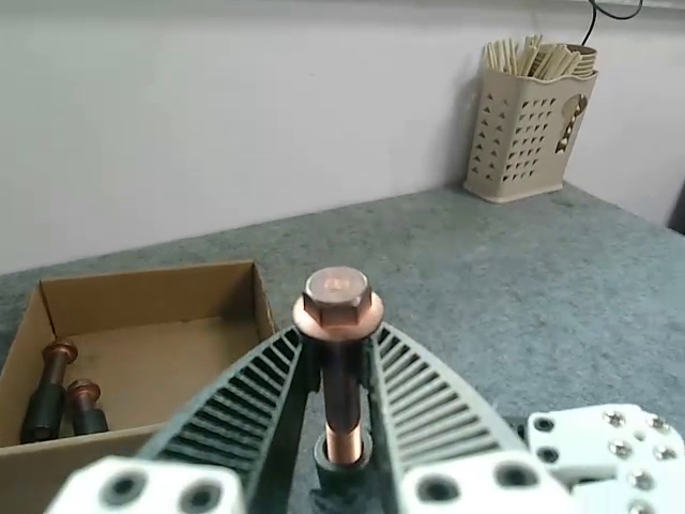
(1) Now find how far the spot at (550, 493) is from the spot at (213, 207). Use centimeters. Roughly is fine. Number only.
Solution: 47
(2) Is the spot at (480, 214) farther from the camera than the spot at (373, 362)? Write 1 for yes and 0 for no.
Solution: 1
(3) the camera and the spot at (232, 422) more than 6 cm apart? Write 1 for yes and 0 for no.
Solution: 1
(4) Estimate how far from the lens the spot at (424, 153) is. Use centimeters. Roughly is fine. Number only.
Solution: 62
